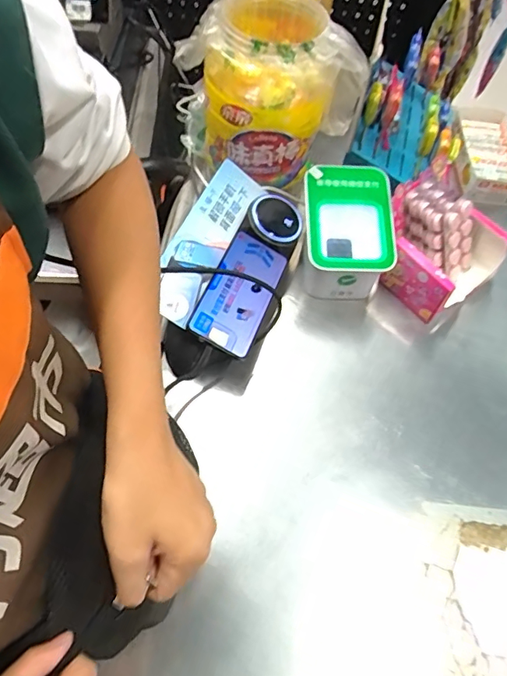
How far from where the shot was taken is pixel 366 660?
42.8 centimetres

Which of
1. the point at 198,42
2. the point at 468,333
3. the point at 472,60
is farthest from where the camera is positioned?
the point at 472,60

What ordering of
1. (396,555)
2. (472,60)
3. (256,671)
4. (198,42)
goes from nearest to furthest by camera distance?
(256,671)
(396,555)
(198,42)
(472,60)

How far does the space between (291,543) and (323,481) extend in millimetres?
70

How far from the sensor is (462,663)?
0.43m

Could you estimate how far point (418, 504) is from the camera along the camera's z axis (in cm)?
49.8

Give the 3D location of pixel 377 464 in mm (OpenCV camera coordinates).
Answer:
(133, 136, 519)

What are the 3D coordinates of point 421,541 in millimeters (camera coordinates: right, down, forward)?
(167, 202, 479)

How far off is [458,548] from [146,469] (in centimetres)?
34.9

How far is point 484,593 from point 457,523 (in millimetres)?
64

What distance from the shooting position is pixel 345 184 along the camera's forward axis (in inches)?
23.22

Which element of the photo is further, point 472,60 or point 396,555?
point 472,60

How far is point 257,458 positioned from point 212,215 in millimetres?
293

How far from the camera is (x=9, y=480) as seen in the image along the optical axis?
0.898 feet

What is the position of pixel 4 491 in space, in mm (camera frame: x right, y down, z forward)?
(-142, 87, 274)

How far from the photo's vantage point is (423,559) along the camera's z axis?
472mm

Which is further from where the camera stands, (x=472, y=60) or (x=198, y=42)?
(x=472, y=60)

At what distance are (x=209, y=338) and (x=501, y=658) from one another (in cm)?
40.1

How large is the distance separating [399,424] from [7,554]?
16.00 inches

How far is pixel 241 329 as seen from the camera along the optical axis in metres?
0.52

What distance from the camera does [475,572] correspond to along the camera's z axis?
0.47 metres

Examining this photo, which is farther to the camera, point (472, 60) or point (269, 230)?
point (472, 60)

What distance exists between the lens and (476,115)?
2.575 feet
